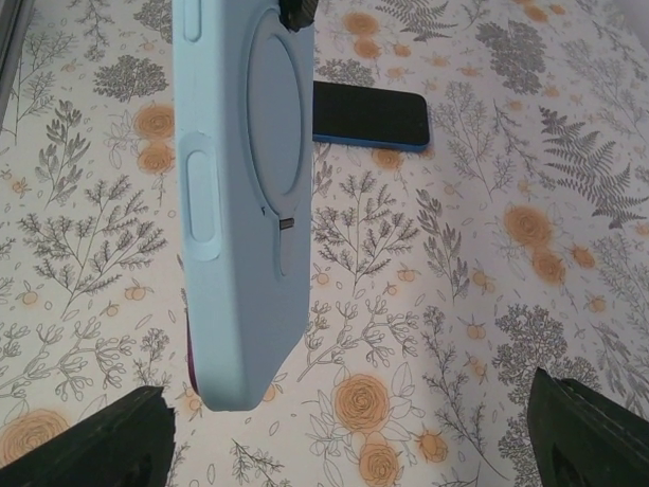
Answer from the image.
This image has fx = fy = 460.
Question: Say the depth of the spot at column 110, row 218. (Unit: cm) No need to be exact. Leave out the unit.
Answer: 36

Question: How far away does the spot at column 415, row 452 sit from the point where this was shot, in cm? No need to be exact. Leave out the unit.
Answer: 30

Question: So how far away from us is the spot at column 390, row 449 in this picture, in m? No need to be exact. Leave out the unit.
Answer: 0.30

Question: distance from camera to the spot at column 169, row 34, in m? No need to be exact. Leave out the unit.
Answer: 0.46

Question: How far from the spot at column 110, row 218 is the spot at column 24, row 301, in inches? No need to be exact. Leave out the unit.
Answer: 3

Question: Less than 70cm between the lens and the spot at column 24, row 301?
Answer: yes

